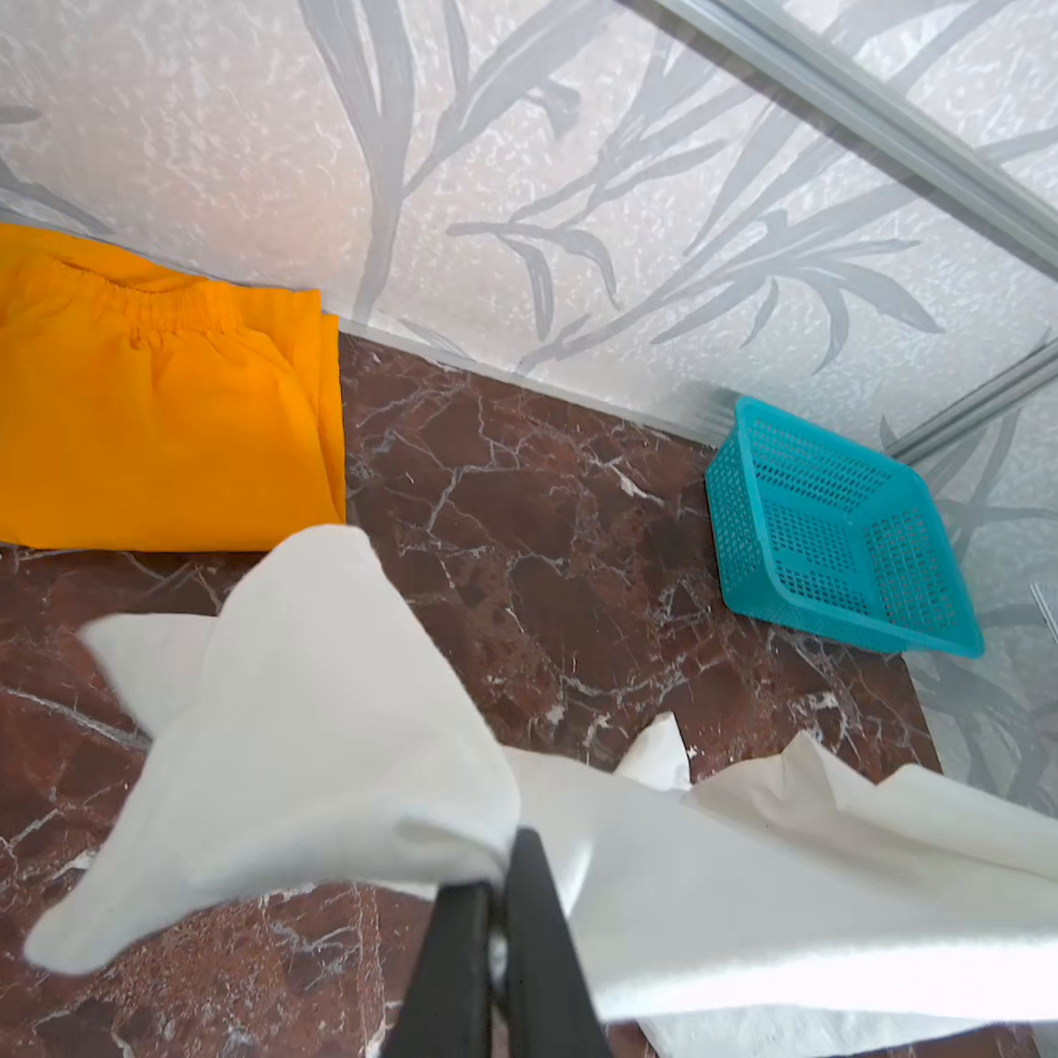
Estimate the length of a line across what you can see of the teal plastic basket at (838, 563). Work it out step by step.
Actual size ~ 35.8 cm
Opposite edges: (707, 489), (971, 603)
Size in pixels = sqrt((971 - 707)**2 + (603 - 489)**2) = 288 px
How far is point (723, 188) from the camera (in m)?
0.572
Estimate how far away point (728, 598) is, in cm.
70.6
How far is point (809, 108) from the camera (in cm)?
51.6
